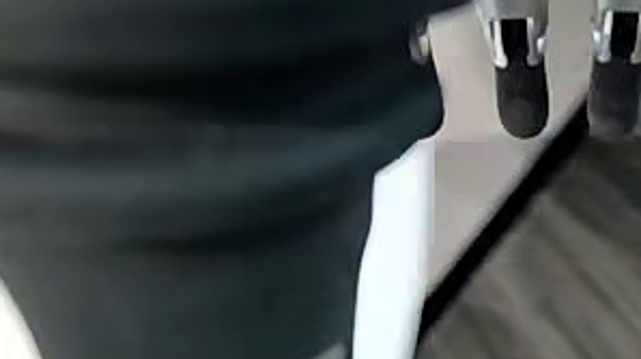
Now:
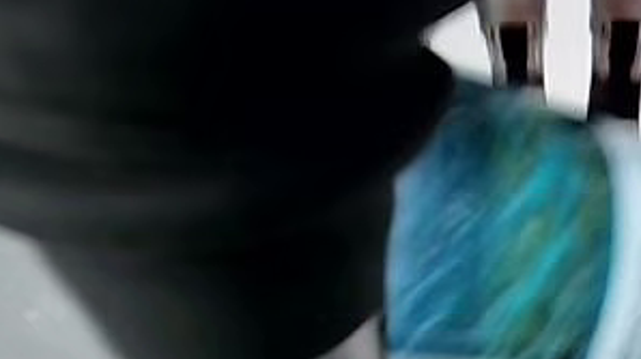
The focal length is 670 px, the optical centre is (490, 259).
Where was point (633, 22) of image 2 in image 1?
on the gripper
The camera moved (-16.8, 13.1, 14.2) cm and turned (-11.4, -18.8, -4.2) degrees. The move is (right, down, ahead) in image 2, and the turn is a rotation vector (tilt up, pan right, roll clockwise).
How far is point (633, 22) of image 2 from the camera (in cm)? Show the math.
Match in image 1: it moves with the camera, so can't triangulate
Depth ≈ 12.5 cm
